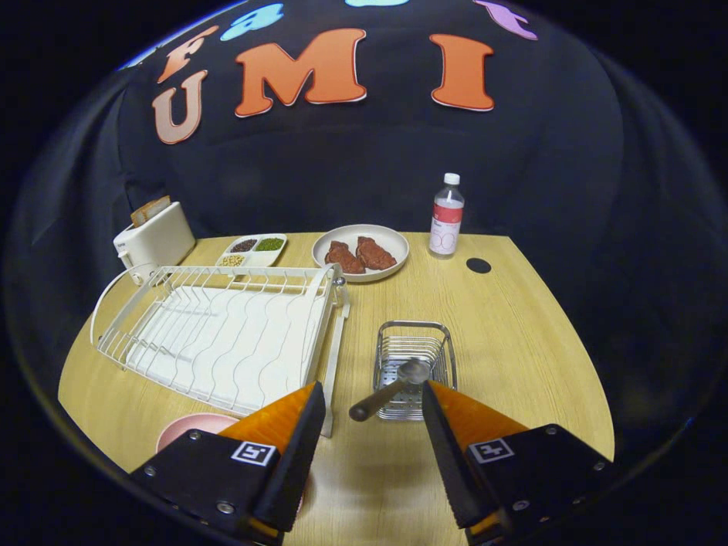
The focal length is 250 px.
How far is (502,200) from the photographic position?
575 mm

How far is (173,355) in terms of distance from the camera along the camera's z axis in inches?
11.34

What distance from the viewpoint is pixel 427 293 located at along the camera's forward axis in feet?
1.368

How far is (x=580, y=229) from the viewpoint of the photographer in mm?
558

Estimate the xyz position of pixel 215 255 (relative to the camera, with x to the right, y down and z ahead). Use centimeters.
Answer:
(-37.3, -5.6, 55.8)

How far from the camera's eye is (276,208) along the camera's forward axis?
674 millimetres

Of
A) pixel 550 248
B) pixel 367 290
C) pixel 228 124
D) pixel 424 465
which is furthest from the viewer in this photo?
pixel 550 248

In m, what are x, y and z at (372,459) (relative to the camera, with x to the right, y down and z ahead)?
(0.007, 0.214, 0.187)

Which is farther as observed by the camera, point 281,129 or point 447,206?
point 281,129

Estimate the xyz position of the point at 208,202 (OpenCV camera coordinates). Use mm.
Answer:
(-506, -269, 683)

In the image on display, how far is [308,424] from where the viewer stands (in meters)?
0.094

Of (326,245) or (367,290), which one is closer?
(367,290)

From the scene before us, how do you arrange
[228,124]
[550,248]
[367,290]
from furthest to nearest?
[550,248] → [228,124] → [367,290]

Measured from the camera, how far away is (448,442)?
0.234ft

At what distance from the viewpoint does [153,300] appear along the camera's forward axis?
0.401 metres

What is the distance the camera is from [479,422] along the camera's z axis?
8.2cm

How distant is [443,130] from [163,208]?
0.713m

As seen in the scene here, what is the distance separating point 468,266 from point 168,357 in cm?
58.5

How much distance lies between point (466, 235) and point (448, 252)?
163mm

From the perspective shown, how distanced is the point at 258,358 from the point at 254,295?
0.493 ft

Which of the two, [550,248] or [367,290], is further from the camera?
[550,248]

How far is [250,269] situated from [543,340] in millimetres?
485

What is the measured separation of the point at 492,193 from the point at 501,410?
57.3 cm
